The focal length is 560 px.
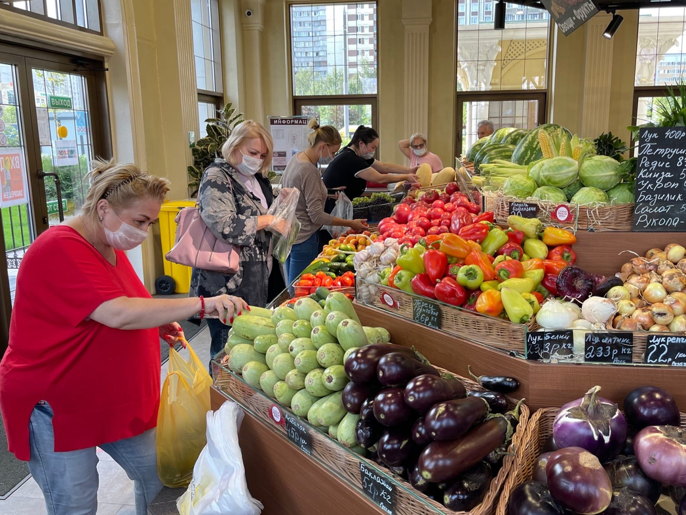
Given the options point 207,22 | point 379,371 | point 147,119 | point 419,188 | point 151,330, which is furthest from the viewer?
point 207,22

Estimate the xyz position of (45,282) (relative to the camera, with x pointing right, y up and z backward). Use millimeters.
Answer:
(-856, -71, -1628)

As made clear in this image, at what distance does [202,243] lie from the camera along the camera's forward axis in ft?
8.77

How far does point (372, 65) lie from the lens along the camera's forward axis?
9.13 meters

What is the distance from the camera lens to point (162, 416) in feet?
6.24

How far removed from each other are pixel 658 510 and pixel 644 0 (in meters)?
5.21

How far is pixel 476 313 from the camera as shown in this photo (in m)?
1.65

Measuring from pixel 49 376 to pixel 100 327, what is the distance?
20cm

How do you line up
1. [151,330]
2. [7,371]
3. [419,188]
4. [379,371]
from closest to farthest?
[379,371] → [7,371] → [151,330] → [419,188]

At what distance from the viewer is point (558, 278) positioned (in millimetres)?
1822

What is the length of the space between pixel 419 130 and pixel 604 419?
26.3 feet

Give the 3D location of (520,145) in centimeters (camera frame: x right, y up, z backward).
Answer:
(101, 64, -312)

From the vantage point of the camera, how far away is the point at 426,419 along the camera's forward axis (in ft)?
3.76

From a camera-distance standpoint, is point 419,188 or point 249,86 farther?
point 249,86

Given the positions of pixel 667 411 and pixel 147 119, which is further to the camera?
pixel 147 119

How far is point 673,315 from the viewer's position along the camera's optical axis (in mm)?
1672

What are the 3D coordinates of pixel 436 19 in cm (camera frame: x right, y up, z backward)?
(148, 375, -865)

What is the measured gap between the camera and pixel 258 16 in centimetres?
883

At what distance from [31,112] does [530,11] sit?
7.24 m

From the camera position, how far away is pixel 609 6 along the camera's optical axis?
5.27m

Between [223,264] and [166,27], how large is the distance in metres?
4.57

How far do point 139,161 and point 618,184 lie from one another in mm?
4787

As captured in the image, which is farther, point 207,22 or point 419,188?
point 207,22
